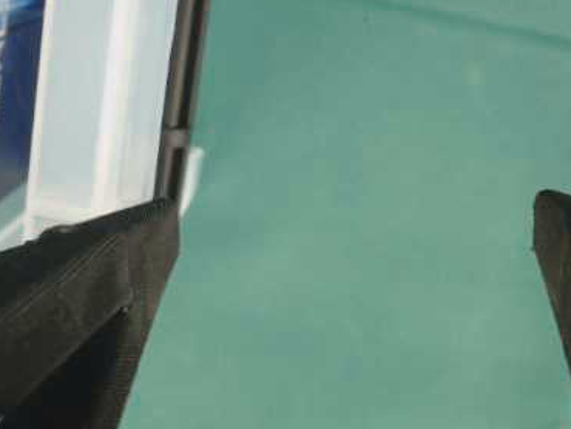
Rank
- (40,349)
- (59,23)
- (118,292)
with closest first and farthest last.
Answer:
1. (40,349)
2. (118,292)
3. (59,23)

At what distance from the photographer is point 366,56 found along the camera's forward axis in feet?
1.235

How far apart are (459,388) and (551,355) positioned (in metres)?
0.040

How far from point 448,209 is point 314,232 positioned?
0.177ft

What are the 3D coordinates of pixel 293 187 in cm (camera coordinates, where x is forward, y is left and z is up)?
(39.5, -0.3, 1.1)

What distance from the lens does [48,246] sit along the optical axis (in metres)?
0.129

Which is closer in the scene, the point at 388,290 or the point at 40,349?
the point at 40,349

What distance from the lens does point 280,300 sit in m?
0.410

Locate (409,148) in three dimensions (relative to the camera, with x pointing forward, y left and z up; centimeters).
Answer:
(38.5, -4.8, 2.5)

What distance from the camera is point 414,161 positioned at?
1.267 feet

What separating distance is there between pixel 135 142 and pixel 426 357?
0.699ft

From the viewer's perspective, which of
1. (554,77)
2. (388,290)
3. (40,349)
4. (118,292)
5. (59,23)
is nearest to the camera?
(40,349)

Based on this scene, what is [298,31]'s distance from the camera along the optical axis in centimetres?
37.7

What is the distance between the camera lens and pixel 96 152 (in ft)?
0.742

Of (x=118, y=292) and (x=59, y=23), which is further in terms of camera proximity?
(x=59, y=23)

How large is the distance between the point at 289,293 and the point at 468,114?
10.3cm

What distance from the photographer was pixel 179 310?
1.367 ft

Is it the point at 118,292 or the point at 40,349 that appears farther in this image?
the point at 118,292

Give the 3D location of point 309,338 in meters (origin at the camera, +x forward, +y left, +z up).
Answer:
(0.414, -0.010, -0.051)

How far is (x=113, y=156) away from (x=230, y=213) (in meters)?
0.175

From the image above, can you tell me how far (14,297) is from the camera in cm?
11.1

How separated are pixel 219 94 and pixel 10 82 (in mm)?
86

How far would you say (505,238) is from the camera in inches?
15.37
